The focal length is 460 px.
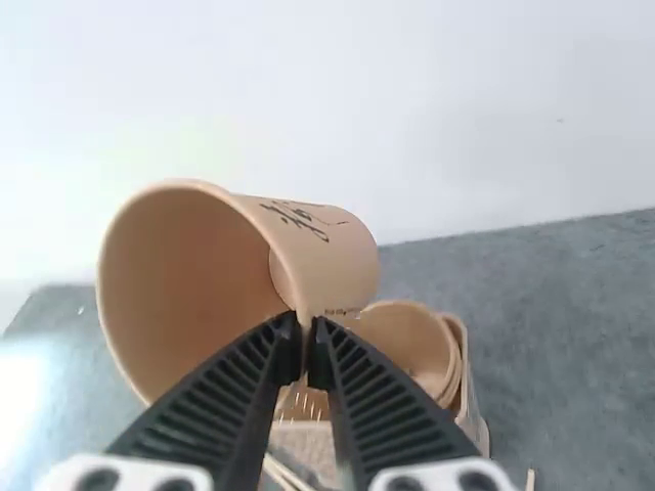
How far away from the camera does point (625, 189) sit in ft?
1.54

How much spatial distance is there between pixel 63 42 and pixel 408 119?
32.4 centimetres

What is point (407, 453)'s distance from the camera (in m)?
0.08

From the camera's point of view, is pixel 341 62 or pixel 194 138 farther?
pixel 194 138

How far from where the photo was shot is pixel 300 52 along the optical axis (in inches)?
15.89

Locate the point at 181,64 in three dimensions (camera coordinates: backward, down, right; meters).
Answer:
(-0.425, -0.166, -0.143)

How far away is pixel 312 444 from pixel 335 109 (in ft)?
0.97

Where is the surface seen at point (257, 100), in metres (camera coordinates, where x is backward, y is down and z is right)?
(-0.445, -0.140, -0.077)

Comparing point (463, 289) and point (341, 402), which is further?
point (463, 289)

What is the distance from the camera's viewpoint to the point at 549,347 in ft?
1.33

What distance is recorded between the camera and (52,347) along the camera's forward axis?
0.67 meters

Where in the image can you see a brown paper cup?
(216,277)

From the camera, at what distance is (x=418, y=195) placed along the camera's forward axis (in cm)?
51.4

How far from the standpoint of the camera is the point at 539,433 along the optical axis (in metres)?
0.36

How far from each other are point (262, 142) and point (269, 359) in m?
0.40

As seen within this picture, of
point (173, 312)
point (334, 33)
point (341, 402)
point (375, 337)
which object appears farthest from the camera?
point (334, 33)

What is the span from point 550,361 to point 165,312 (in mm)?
342

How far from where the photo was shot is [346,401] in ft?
0.31
